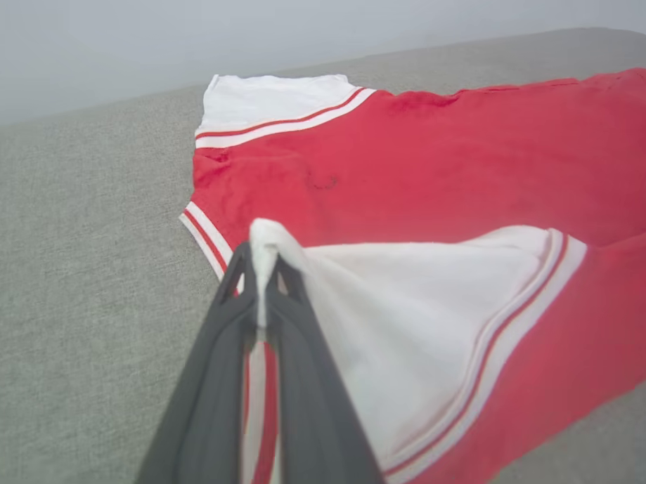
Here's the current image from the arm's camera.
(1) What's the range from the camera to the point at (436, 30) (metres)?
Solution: Close to 0.578 metres.
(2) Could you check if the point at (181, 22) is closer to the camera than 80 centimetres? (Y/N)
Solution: Y
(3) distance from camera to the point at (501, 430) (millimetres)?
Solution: Estimated at 169 millimetres.
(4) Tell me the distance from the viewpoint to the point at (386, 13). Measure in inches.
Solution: The depth is 20.3 inches.
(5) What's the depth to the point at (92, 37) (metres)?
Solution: Roughly 0.369 metres.
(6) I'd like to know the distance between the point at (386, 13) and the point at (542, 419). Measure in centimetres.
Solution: The distance is about 54.8 centimetres.
